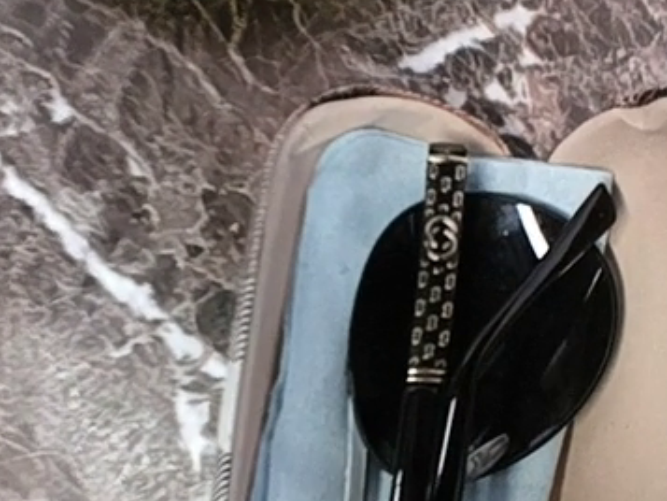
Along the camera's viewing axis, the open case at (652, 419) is 0.095 m out.
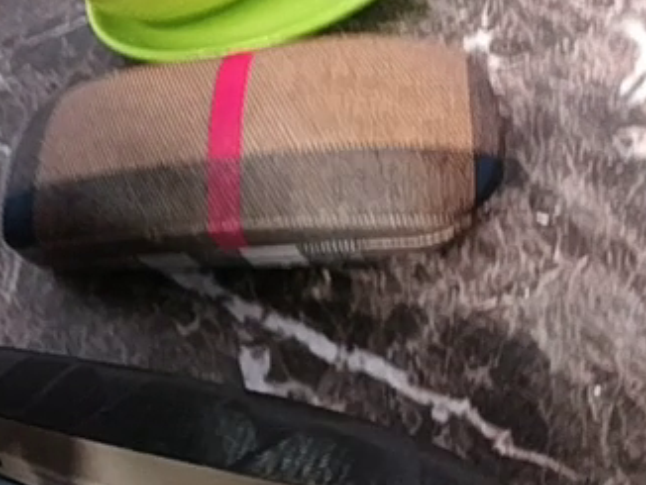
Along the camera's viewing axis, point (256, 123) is 0.176 m out.
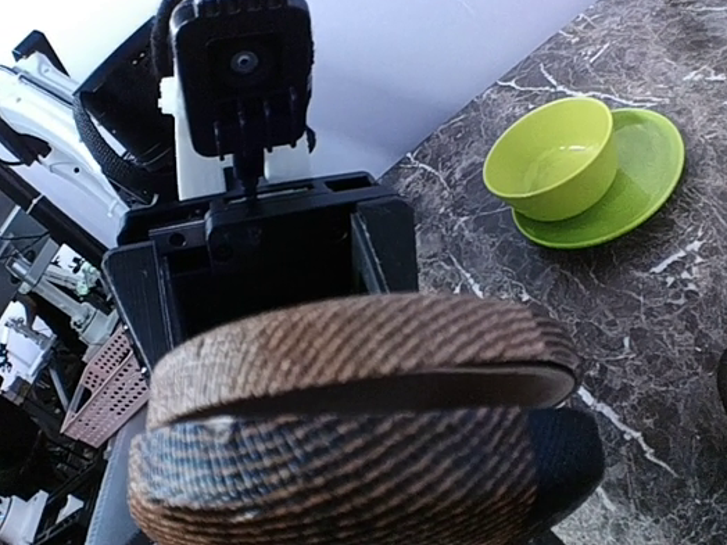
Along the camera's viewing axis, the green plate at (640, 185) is 0.302 m out.
